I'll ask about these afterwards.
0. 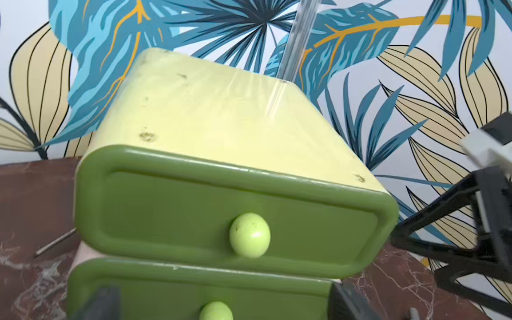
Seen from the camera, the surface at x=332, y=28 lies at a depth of 68 centimetres.
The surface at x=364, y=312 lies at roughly 9 centimetres from the camera.
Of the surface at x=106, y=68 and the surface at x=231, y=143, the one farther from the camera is the surface at x=106, y=68.
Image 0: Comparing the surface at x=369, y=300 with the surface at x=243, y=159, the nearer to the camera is the surface at x=243, y=159.
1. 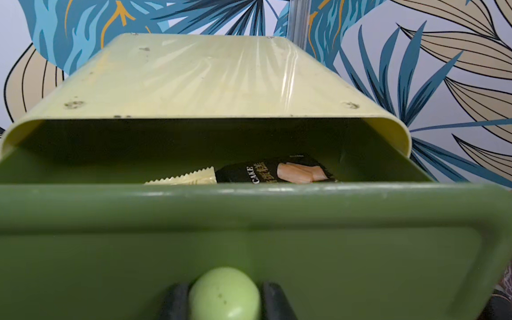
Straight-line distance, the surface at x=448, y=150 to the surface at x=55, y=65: 65 centimetres.
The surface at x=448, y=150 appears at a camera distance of 56 centimetres.
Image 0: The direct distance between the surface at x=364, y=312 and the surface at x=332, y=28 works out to 69 centimetres.
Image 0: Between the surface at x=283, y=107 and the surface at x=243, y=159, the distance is 11 centimetres.
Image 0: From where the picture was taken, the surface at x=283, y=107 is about 27 centimetres away.
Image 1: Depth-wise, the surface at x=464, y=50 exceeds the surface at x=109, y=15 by 7 centimetres.
